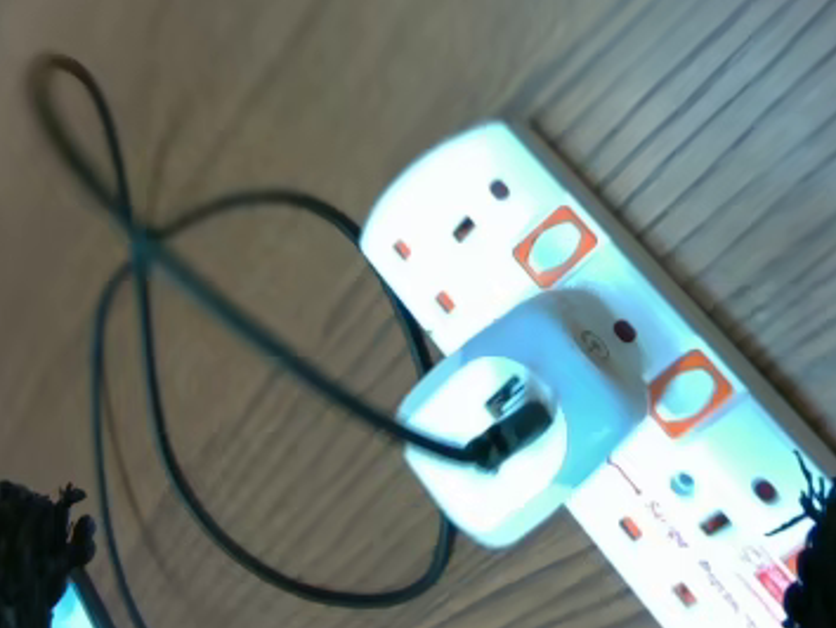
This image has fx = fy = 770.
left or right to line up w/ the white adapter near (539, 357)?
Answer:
right
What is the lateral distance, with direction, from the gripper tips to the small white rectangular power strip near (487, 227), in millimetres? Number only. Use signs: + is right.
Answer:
13
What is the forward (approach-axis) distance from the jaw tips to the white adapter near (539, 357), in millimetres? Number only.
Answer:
92
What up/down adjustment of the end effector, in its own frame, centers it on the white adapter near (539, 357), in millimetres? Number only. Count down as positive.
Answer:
33
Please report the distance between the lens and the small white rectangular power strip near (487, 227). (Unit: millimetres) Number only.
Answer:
230
